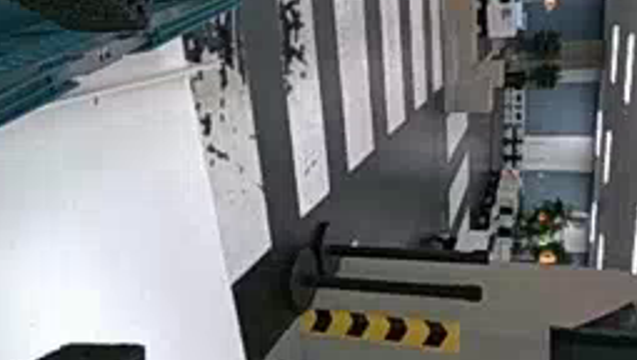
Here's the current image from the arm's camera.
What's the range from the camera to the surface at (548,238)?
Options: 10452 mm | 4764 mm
10452 mm

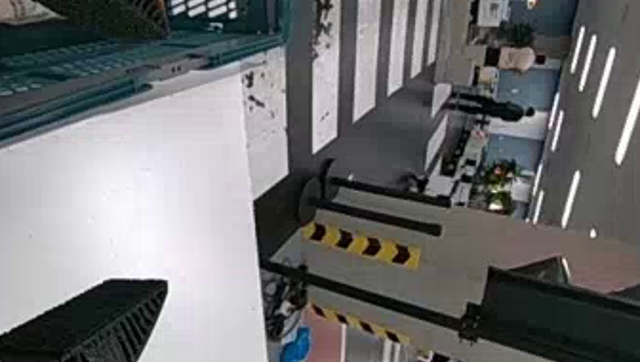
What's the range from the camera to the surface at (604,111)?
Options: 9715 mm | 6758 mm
6758 mm

